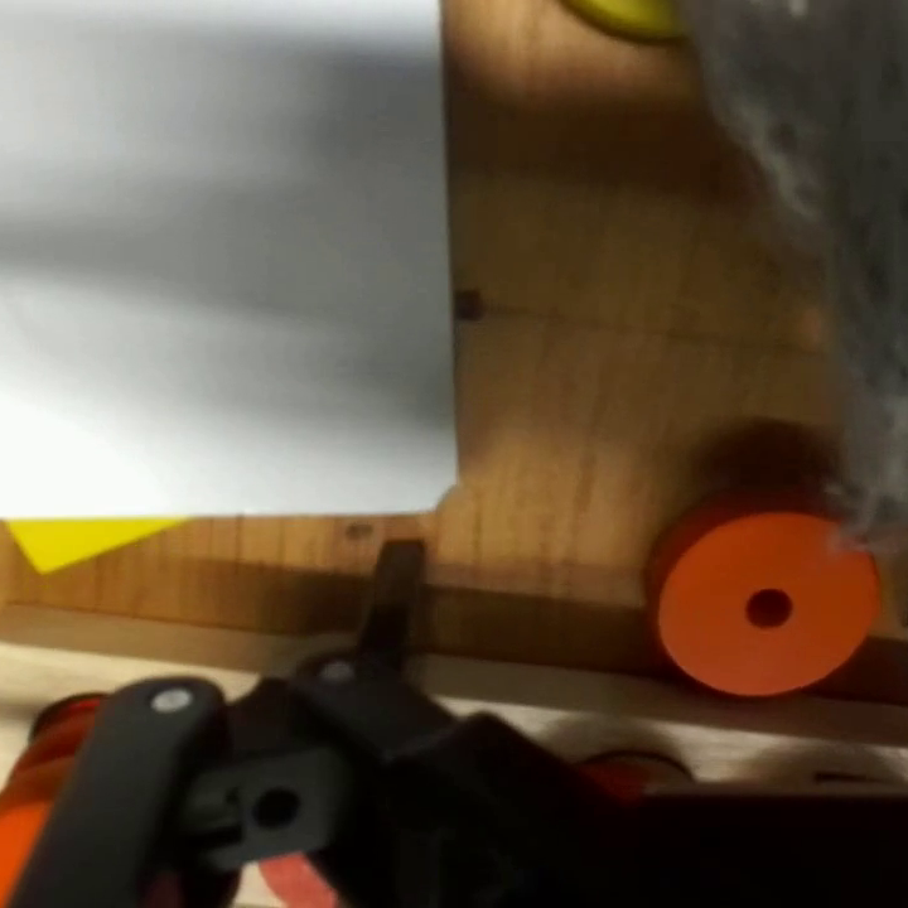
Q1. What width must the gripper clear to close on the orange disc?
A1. 3.6 centimeters

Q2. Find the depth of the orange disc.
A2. 14.7 centimeters

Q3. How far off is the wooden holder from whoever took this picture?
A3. 15.4 centimeters

